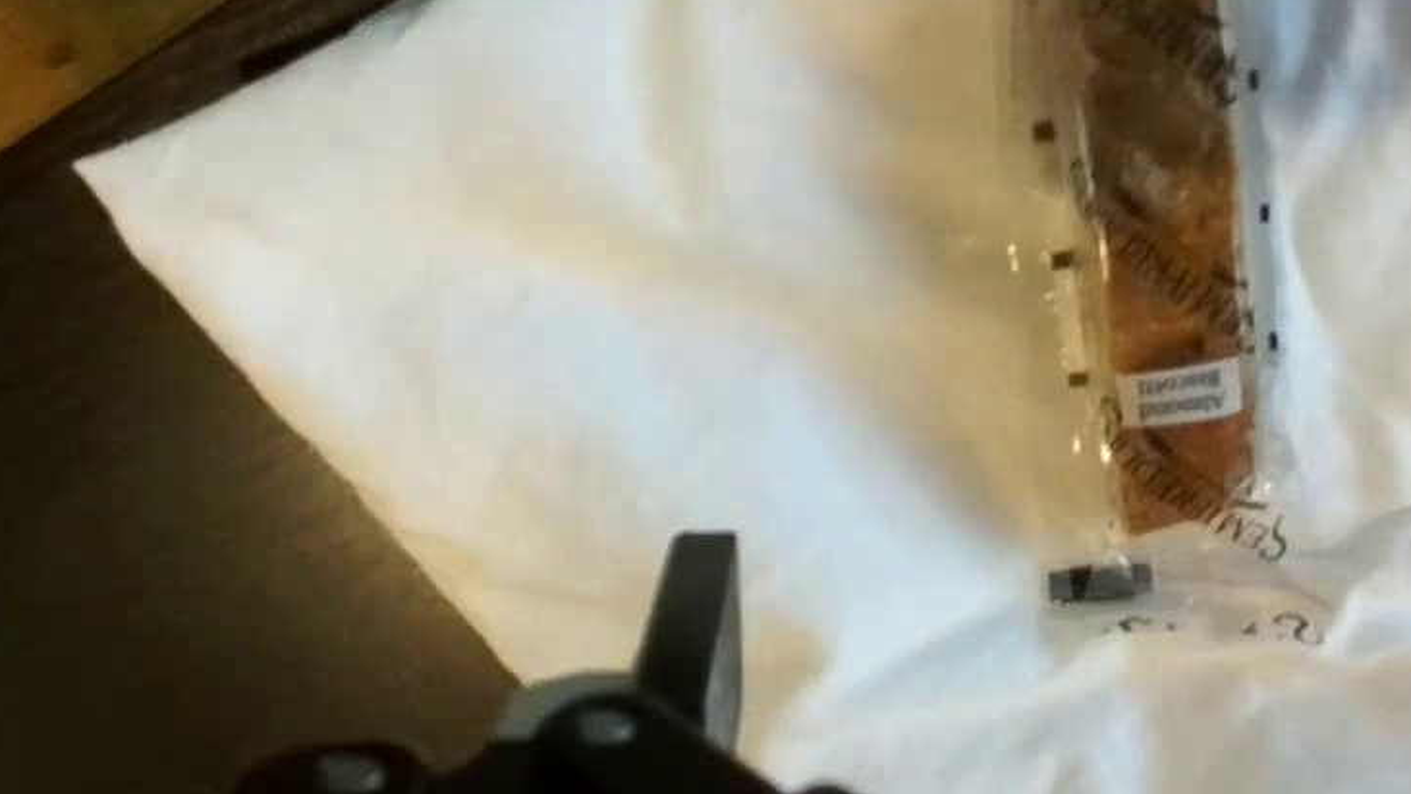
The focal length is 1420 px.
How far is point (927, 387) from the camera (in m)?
0.258
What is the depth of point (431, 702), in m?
0.308
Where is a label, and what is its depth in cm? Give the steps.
Location: (1201, 391)
Edges: (1119, 404), (1241, 385)
Apparent size = √((1241 - 1119)² + (404 - 385)²) = 123 px
Real size ≈ 2.2 cm
Distance from the camera = focal length × real size / apparent size = 1420 × 2.2 / 123 = 25.4 cm
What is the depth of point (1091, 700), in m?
0.268
